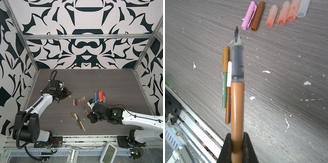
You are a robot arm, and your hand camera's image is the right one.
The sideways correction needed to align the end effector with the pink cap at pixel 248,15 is 1.1 inches right.
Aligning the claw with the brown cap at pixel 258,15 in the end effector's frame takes 1.9 inches right and 4.4 inches up.
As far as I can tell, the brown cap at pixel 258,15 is 8.3 inches from the camera.
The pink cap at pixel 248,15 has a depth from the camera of 8.7 inches.
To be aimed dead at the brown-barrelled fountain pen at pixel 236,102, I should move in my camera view up.
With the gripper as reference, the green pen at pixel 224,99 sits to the left.
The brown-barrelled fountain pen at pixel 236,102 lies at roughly 3.0 inches from the camera.
